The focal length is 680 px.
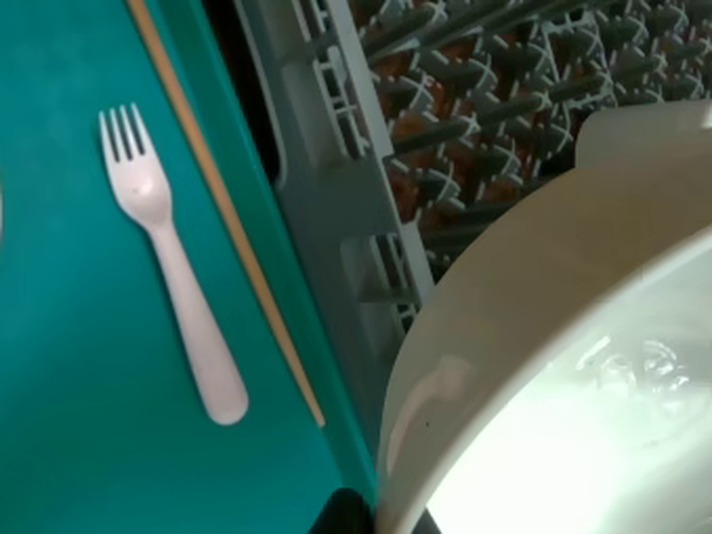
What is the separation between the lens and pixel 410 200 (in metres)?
0.398

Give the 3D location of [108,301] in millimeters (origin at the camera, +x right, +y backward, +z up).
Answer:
(-115, -320, -16)

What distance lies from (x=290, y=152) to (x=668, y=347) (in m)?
0.234

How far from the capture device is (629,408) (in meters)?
0.129

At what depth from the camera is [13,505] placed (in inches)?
11.70

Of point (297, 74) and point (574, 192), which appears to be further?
point (297, 74)

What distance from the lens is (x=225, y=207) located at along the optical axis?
0.347 metres

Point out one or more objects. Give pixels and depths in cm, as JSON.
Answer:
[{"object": "chopstick", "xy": [223, 204], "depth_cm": 34.6}, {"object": "bowl", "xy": [710, 383], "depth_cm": 12.7}, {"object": "white fork", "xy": [169, 259], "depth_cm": 32.5}]

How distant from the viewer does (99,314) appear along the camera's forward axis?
12.50 inches

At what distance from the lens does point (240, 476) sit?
13.78 inches

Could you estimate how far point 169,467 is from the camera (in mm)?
332

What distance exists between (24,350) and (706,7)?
53.6cm

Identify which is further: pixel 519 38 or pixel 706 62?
pixel 706 62

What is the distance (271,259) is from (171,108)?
8.9 cm

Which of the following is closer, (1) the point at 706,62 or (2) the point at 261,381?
(2) the point at 261,381

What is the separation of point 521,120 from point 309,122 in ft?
0.589

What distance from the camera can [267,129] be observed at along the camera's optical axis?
342mm

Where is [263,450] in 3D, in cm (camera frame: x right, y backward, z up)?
(-4.8, -35.7, -9.6)
